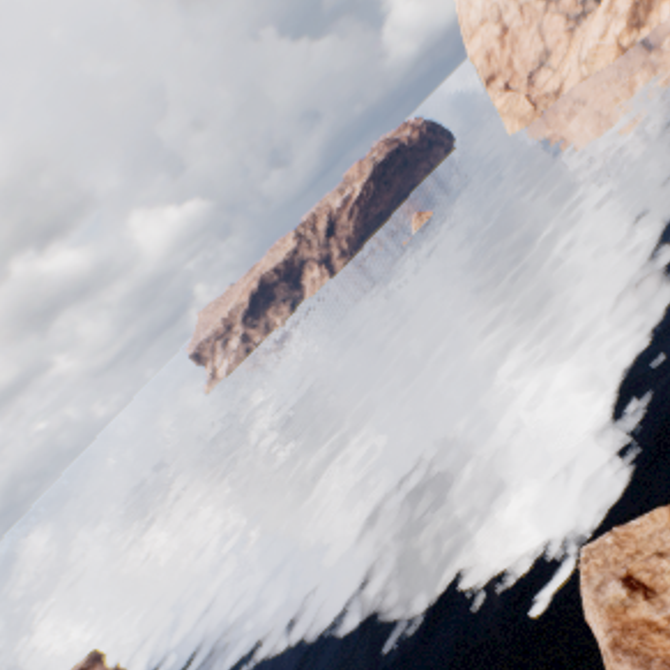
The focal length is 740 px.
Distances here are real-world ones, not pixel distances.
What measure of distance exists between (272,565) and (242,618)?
6636mm

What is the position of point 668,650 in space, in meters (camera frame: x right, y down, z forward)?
(14.64, 13.86, 28.79)

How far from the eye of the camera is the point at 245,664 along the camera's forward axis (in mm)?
65310

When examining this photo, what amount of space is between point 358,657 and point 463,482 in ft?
53.2

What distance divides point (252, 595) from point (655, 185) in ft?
196

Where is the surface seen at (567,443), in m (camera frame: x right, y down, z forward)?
(16.77, 7.78, 50.43)

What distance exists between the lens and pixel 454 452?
64.2m

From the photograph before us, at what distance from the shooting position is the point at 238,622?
74088 millimetres

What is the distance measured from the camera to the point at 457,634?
143 ft

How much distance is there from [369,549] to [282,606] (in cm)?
1186

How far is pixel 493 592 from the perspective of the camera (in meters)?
44.0

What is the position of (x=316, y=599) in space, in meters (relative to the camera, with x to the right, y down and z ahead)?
(-1.49, 23.53, 63.72)

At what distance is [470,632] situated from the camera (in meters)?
42.8

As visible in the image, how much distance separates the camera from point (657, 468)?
4041 centimetres

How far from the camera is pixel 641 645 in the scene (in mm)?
29634

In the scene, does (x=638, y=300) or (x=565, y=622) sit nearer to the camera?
(x=565, y=622)

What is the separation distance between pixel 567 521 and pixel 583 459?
5552 millimetres

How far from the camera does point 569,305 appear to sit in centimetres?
6866

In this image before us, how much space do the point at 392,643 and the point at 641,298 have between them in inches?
1335
